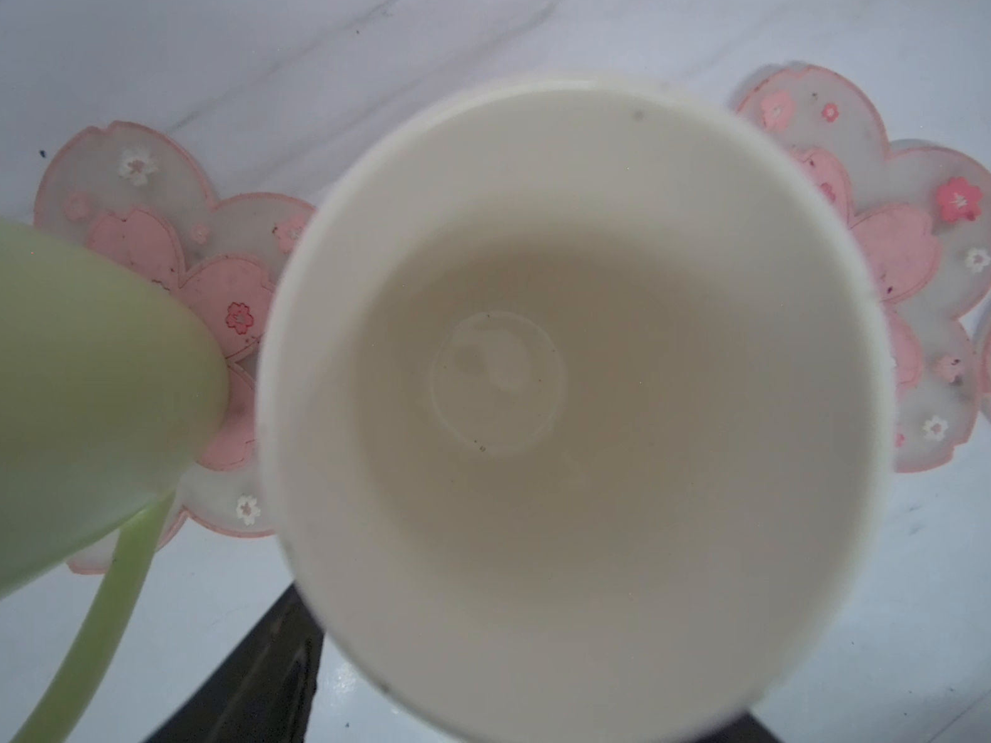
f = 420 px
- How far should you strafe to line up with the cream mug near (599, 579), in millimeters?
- Right by 26 mm.
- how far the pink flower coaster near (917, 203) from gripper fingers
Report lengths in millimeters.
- 222 mm.
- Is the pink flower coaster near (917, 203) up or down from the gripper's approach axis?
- Up.
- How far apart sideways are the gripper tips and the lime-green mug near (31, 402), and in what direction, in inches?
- Left by 2.8 in.
